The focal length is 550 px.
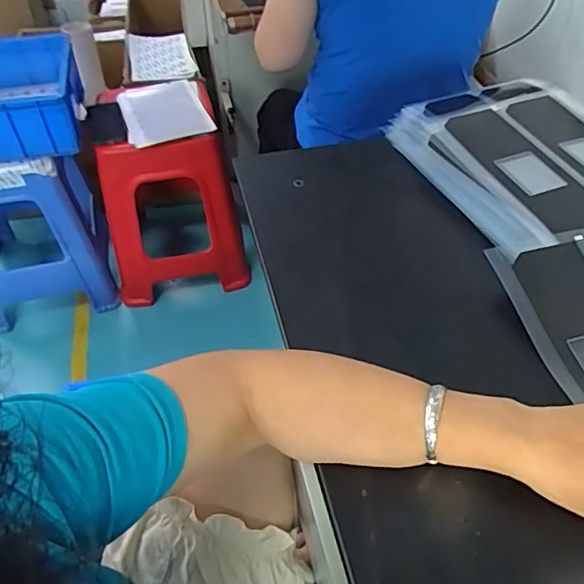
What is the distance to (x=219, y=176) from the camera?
132.0 cm

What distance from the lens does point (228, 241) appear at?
4.718 ft

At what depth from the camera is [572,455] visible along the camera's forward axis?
381mm

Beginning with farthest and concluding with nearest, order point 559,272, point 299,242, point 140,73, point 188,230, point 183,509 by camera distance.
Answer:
point 188,230
point 140,73
point 299,242
point 559,272
point 183,509

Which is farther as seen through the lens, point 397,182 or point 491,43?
point 491,43

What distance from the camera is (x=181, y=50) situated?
150.8cm

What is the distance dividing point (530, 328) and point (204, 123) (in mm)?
871

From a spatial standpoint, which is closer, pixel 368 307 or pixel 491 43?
pixel 368 307

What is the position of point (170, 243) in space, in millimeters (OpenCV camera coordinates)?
(-367, -146, 1665)

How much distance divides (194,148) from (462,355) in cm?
86.1

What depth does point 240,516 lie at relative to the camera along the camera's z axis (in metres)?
0.49

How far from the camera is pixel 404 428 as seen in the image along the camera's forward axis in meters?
0.40

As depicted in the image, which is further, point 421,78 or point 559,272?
point 421,78

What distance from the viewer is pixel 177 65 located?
1.50 metres

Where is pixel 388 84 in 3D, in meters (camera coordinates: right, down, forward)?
(0.159, -0.341, 0.904)

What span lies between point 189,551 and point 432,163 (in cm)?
48.7

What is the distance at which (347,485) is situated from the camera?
41.7 centimetres

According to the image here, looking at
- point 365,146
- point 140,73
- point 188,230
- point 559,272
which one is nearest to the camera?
point 559,272

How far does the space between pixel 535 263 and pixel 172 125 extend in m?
0.90

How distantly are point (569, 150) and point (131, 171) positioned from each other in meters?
0.88

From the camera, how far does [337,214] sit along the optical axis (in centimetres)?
61.1

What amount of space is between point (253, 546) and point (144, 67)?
4.491ft

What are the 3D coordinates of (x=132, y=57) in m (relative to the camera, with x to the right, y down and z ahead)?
(-0.429, -0.629, 1.475)
